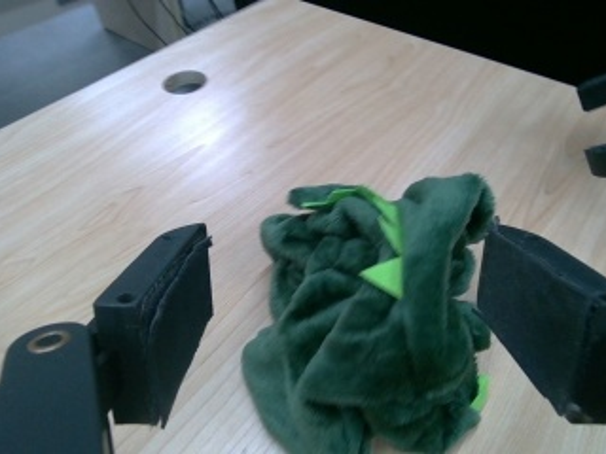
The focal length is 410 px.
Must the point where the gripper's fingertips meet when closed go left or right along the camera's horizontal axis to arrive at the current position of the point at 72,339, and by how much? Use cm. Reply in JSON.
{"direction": "left", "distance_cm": 4.6}

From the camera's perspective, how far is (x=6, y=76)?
1.531 meters

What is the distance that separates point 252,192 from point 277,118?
0.104 m

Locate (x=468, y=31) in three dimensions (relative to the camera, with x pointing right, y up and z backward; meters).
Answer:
(0.263, 0.311, -0.647)

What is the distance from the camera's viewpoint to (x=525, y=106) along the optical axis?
41.5 centimetres

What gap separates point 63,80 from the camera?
4.931 ft

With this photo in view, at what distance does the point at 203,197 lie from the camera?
34.6 cm

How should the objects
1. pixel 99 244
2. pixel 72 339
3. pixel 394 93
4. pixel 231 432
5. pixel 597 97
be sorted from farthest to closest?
pixel 394 93 → pixel 597 97 → pixel 99 244 → pixel 231 432 → pixel 72 339

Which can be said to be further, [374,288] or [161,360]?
[374,288]

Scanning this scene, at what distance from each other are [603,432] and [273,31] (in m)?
0.522

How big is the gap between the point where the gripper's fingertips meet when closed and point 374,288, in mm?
58

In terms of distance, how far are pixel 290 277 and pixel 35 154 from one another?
11.88 inches

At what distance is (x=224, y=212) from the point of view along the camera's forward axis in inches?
13.18

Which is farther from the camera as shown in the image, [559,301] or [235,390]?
[235,390]

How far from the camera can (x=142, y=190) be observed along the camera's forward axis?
1.159 feet

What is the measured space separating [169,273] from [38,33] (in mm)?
2186

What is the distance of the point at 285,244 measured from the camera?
0.792 feet

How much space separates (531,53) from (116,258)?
64.0cm

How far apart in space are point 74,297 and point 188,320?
0.244 m

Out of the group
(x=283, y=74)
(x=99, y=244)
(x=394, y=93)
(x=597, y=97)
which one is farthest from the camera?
(x=283, y=74)

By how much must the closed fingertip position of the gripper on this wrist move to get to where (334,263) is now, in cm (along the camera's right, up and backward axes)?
(0.7, -1.2, -11.0)

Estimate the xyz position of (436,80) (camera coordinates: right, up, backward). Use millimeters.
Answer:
(147, 161, -450)

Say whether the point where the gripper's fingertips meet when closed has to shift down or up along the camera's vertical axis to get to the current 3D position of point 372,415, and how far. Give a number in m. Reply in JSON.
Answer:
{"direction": "down", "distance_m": 0.073}

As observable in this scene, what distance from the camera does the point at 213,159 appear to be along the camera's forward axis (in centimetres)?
37.6

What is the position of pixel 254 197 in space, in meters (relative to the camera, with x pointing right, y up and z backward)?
(-0.040, 0.025, -0.344)

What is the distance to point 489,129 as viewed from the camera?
1.290ft

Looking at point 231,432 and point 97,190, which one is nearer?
point 231,432
